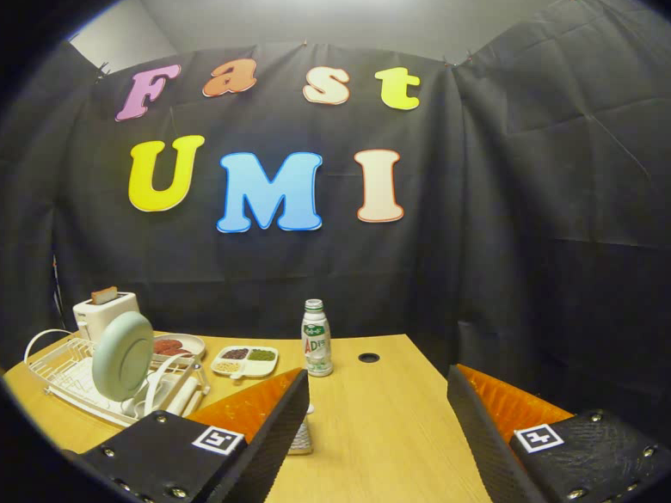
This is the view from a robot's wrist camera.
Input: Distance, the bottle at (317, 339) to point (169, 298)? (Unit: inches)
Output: 25 inches
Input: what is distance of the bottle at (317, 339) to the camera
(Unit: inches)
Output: 22 inches
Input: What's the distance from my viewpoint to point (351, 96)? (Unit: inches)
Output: 38 inches
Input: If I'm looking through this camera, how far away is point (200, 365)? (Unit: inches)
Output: 20 inches
